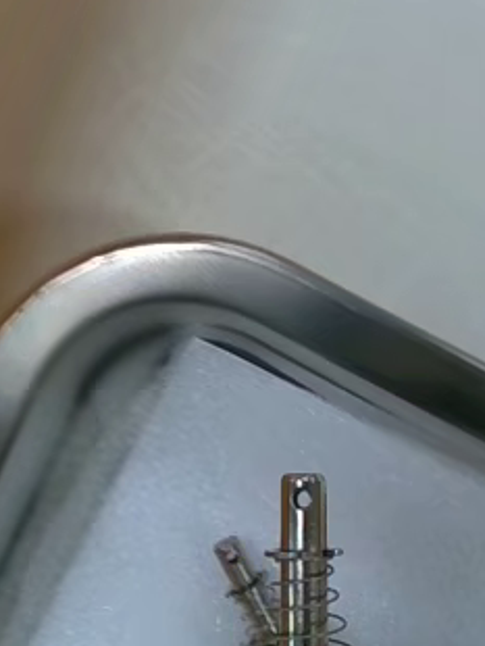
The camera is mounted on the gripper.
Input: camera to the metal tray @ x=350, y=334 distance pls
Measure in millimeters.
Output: 137mm
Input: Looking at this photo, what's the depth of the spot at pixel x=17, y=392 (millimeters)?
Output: 141mm
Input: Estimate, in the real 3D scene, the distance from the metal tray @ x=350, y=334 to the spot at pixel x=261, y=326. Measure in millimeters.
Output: 15mm
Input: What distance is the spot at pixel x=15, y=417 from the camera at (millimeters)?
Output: 142mm
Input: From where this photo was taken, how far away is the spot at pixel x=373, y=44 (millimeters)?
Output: 164mm
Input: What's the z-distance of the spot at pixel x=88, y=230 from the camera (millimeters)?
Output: 168mm
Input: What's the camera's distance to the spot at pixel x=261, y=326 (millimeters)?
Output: 139mm
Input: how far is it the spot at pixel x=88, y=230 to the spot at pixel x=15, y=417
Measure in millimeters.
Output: 44mm
